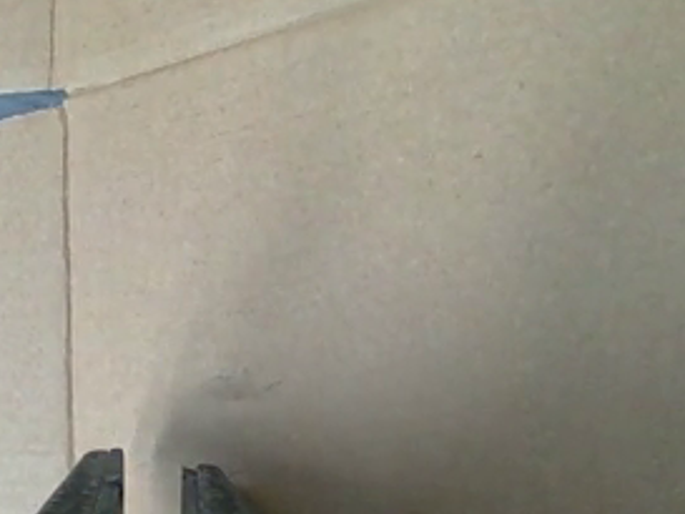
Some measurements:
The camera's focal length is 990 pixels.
1. Which is farther away in this picture, the spot at pixel (264,487) or the spot at pixel (121,111)?
The spot at pixel (121,111) is more distant.
2. Which is farther away in this picture, the spot at pixel (412,26) or the spot at pixel (31,462)?
The spot at pixel (31,462) is more distant.
3. Which is farther away in this picture, the spot at pixel (347,334) or the spot at pixel (663,246)?
The spot at pixel (347,334) is more distant.
4. I'd like the distance from the camera to the spot at pixel (164,490).
0.152m from the camera.
